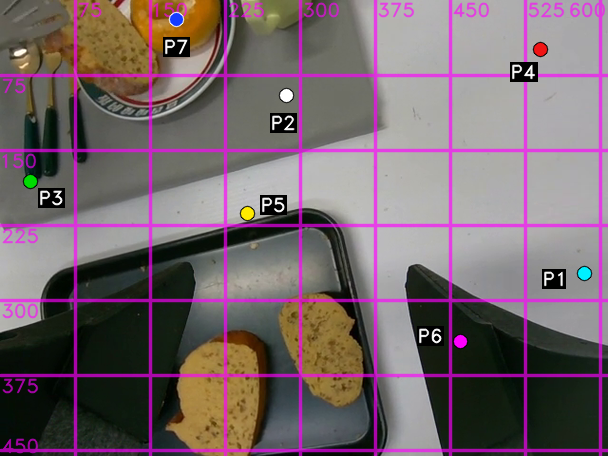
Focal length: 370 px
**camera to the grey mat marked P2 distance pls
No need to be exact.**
386 millimeters

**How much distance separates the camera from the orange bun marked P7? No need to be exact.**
379 millimeters

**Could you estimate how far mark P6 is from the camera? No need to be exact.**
93 millimeters

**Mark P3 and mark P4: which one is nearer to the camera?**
Mark P4

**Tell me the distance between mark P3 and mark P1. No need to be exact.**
593 millimeters

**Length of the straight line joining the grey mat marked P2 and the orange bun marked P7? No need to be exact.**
137 millimeters

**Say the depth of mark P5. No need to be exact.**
390 millimeters

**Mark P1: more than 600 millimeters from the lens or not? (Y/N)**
N

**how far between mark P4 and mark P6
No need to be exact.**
371 millimeters

